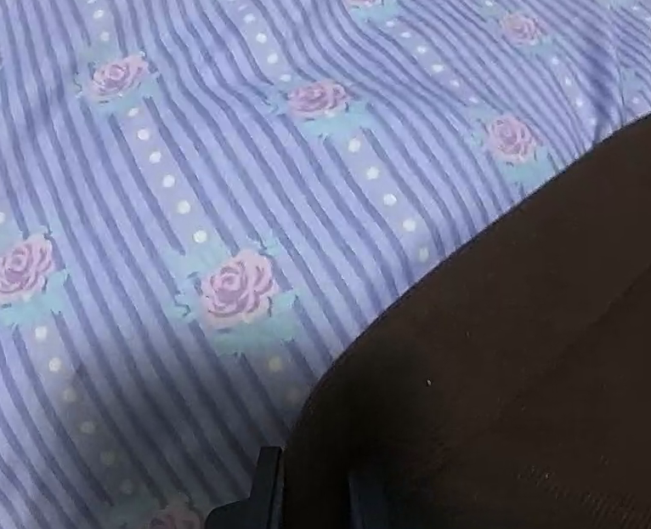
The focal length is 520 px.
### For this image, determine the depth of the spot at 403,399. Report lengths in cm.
roughly 10.9 centimeters

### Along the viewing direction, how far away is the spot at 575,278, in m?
roughly 0.126 meters

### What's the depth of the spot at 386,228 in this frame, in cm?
roughly 14.8 centimeters

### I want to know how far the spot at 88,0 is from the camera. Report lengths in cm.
roughly 16.6 centimeters

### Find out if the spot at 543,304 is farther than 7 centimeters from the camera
yes

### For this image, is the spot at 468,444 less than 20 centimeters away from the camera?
yes

